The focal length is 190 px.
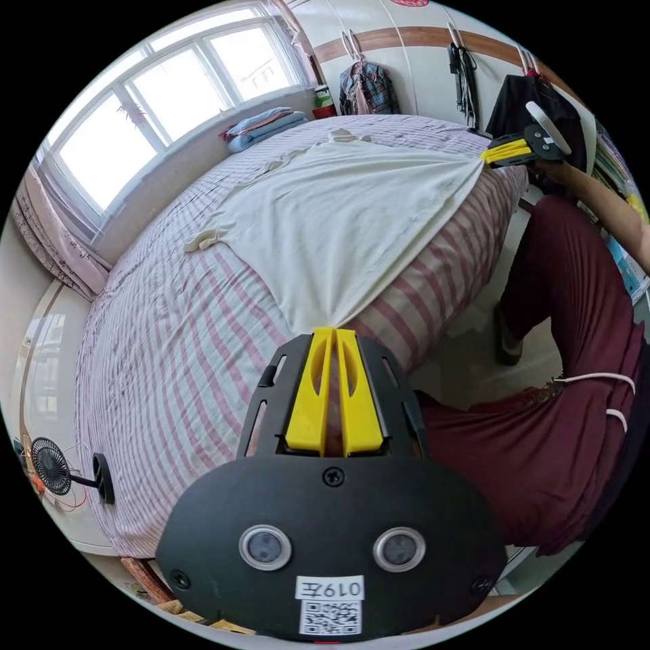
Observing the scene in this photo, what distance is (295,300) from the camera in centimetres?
20.0

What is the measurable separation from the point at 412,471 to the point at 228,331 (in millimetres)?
227

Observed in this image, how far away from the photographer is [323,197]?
26.7cm

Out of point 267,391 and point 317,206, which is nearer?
point 267,391

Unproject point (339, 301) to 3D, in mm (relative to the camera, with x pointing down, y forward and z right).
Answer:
(-26, 182, 12)

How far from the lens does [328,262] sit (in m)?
0.205

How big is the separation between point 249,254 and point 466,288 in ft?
1.036

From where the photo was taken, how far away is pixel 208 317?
239mm

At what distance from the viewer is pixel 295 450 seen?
0.061 metres

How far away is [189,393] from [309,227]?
0.267 metres

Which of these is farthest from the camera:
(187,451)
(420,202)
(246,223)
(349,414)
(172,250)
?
(172,250)

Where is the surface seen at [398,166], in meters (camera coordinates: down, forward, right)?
(-0.285, 0.249, 0.126)

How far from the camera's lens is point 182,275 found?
12.82 inches

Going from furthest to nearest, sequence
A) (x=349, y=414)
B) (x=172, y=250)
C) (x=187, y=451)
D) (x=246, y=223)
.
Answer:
(x=172, y=250) → (x=246, y=223) → (x=187, y=451) → (x=349, y=414)

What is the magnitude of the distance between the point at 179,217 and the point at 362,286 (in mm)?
865

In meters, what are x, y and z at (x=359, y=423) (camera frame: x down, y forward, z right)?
(0.036, 0.067, 0.012)

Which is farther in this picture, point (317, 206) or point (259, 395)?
point (317, 206)

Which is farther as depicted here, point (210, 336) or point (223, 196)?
point (223, 196)

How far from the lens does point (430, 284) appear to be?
178 millimetres

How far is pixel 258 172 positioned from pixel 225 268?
17.34 inches

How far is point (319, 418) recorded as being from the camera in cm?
6.9

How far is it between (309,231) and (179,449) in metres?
0.325

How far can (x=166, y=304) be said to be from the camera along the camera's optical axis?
0.982 ft
